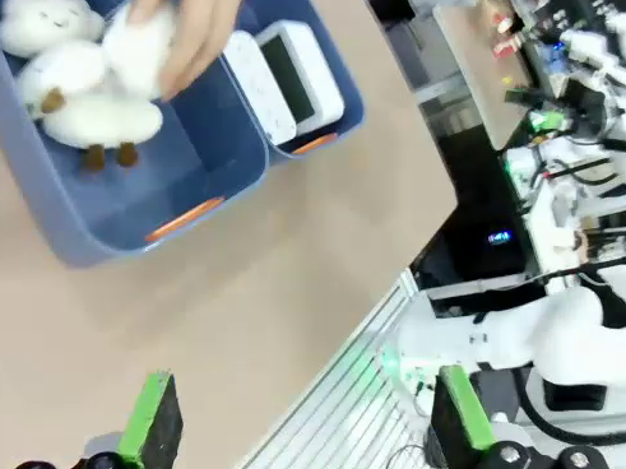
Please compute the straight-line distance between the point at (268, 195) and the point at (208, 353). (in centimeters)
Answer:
~20 cm
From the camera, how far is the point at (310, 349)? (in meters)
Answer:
0.54 m.
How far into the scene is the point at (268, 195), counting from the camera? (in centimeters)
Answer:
Roughly 55 cm.
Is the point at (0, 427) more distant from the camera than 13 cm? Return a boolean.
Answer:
True
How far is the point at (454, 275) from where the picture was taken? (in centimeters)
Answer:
It's 263 cm away.
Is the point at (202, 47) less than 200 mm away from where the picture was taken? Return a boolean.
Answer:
False
